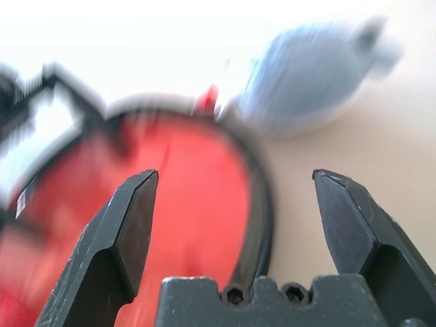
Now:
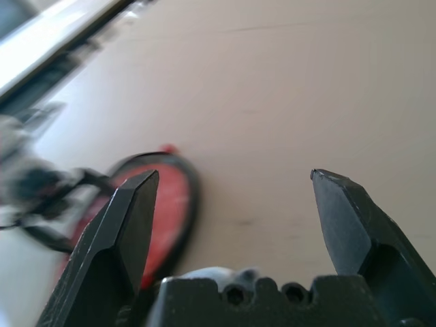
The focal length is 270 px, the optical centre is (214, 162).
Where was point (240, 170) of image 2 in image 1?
hidden
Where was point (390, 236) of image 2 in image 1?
on the gripper
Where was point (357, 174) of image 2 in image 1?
out of view
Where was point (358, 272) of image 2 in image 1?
on the gripper
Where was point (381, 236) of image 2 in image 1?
on the gripper
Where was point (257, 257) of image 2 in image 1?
out of view
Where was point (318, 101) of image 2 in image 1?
out of view
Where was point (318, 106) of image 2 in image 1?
out of view
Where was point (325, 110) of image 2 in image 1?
out of view
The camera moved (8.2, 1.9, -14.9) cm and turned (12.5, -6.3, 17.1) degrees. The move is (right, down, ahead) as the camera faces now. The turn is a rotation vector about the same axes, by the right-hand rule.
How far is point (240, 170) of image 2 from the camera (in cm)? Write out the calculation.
In image 1: hidden, so can't triangulate
Depth ≈ 32.3 cm
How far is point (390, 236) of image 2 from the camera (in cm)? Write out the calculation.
In image 1: it moves with the camera, so can't triangulate
Depth ≈ 7.7 cm
